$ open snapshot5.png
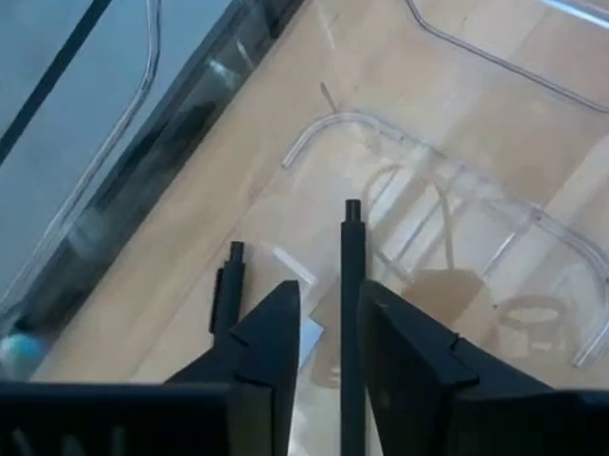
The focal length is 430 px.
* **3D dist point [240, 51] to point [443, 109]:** 10.3 cm.
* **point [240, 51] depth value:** 21.4 cm.
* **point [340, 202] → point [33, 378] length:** 19.0 cm.
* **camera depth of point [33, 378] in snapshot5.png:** 22.5 cm.
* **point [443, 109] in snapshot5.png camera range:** 18.9 cm.
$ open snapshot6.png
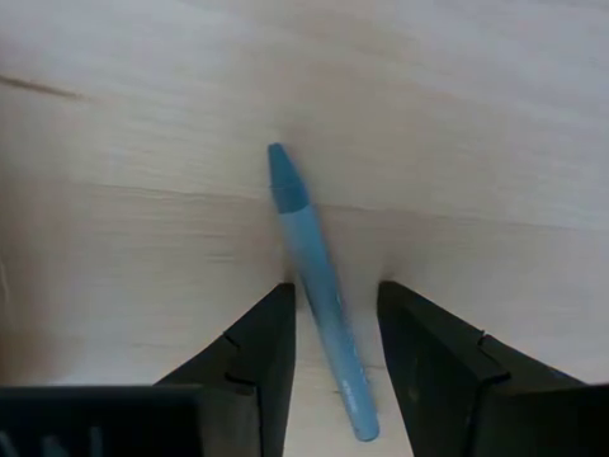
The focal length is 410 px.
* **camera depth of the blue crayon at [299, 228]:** 10.0 cm.
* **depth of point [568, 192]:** 9.8 cm.
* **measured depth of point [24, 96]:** 9.2 cm.
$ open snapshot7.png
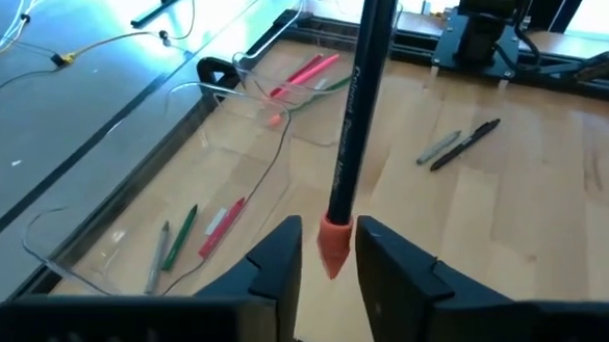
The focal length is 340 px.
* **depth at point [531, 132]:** 48.2 cm.
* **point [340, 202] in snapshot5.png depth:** 19.5 cm.
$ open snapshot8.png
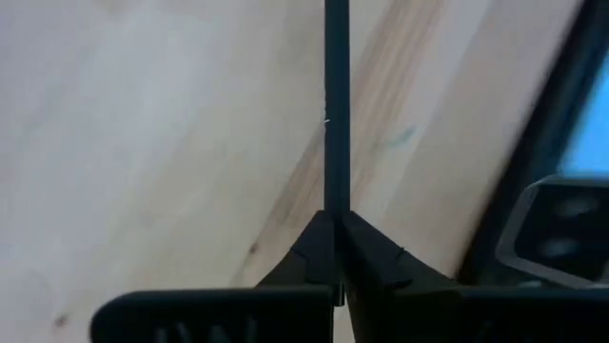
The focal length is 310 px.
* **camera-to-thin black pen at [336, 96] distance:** 13.2 cm.
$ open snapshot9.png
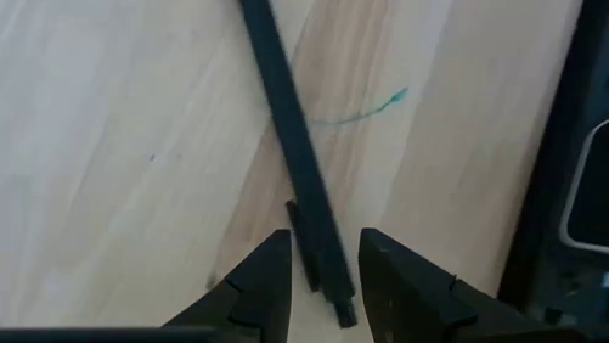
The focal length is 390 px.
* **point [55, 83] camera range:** 12.0 cm.
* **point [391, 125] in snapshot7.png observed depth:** 51.2 cm.
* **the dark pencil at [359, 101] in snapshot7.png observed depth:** 9.3 cm.
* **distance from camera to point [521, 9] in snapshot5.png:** 18.6 cm.
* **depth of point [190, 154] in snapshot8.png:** 13.0 cm.
